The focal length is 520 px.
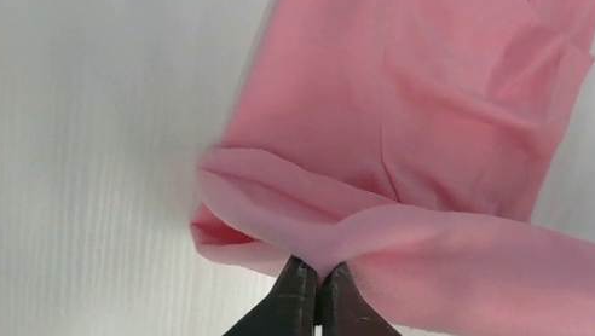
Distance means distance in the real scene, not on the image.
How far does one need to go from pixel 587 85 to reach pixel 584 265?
0.230 m

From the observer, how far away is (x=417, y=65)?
309 mm

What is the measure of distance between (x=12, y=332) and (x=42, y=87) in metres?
0.118

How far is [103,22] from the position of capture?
0.838 feet

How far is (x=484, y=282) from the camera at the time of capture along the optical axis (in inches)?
6.45

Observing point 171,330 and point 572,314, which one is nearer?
point 572,314

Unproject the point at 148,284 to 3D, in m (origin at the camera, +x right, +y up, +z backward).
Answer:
(-0.077, -0.061, -0.271)

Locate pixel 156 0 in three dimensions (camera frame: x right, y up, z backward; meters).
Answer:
(-0.069, 0.082, -0.263)

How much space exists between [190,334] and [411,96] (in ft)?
0.610

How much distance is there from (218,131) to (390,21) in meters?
0.116

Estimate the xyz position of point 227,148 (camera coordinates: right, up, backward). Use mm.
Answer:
(-36, 10, -278)

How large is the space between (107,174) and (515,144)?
0.823ft

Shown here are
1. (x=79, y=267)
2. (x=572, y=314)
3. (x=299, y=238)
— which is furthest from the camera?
(x=79, y=267)

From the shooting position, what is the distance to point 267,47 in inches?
11.07

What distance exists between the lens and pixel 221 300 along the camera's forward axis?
285mm

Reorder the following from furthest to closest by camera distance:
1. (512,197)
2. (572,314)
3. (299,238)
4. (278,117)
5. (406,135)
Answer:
(512,197) > (406,135) > (278,117) > (572,314) > (299,238)

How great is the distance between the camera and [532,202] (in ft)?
1.147

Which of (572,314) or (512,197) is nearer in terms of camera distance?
(572,314)

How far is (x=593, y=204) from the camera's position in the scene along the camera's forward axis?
377mm

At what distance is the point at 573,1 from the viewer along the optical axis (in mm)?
345

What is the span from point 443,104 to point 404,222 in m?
0.179

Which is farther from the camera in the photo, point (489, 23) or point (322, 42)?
point (489, 23)

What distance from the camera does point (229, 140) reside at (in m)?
0.279
